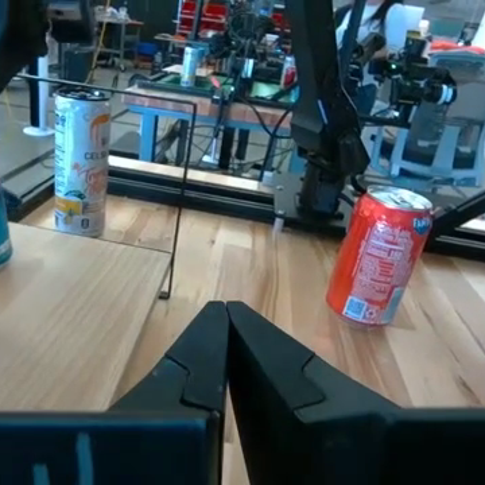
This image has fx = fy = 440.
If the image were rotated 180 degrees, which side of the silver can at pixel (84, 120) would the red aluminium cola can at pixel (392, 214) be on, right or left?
left

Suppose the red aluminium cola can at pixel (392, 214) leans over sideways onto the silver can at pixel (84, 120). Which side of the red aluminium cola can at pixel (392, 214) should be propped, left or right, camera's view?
left

